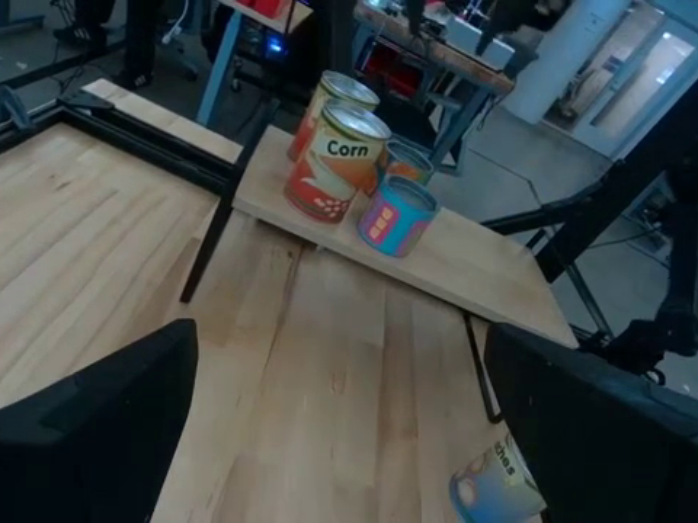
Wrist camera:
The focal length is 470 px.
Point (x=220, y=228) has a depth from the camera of 0.444 metres.
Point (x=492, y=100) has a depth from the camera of 2.285 metres.
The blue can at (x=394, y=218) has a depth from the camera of 0.458 metres.
